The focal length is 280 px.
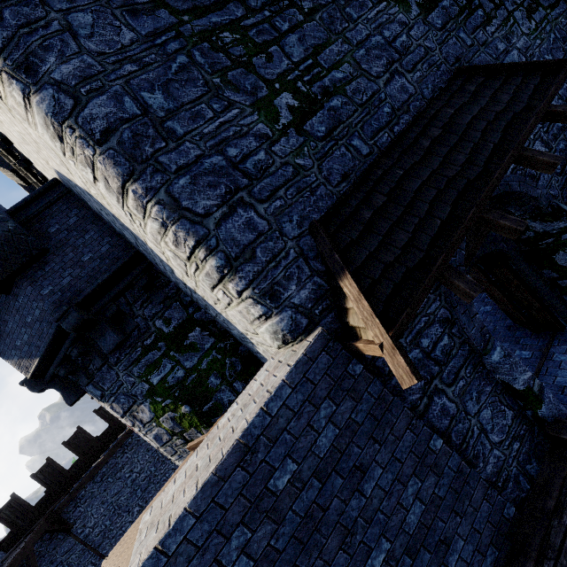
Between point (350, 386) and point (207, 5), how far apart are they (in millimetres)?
5216

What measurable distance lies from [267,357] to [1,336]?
7.14 meters

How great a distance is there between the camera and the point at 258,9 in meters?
3.95

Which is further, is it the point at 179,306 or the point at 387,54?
the point at 179,306

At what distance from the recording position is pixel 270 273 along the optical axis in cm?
346

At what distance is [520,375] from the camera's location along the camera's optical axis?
4070mm

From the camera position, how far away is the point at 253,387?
374 centimetres

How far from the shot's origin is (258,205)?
11.5ft

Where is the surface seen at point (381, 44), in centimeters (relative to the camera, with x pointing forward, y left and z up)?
(455, -157, 383)

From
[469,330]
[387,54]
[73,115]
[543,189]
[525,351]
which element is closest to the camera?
[73,115]

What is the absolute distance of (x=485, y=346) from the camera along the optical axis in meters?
4.11

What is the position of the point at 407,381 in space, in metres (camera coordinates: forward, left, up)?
(2.63, -1.15, -0.91)

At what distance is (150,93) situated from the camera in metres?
3.32

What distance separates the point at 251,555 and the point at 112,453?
1612 centimetres

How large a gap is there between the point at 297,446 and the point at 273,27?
18.0ft

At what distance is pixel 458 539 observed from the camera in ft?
11.6

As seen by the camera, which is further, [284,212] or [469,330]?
[469,330]

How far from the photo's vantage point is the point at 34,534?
12469mm

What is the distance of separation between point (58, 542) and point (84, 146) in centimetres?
1979

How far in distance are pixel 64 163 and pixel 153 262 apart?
3152mm

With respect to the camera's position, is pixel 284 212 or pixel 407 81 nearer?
pixel 284 212

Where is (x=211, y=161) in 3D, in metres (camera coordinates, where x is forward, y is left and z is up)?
(3.42, 0.87, 1.47)

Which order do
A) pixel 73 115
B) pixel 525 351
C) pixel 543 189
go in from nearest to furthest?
pixel 73 115 → pixel 543 189 → pixel 525 351
